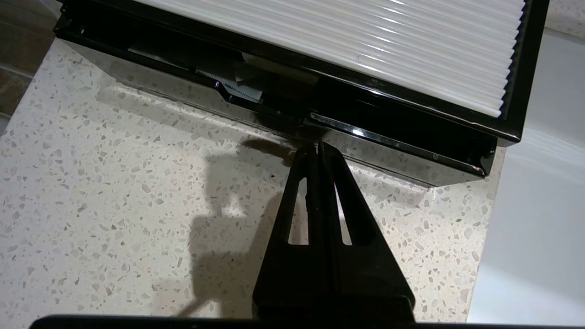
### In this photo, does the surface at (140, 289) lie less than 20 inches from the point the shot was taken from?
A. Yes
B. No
A

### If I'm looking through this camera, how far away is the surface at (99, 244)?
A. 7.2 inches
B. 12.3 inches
A

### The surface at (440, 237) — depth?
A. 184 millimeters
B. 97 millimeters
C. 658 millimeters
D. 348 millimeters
A

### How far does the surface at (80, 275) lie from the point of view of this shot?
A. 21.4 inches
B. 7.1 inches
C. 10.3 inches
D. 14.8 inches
B

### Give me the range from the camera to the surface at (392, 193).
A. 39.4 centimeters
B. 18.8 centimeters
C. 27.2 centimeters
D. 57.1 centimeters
B

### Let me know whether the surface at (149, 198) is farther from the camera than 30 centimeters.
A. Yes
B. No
B

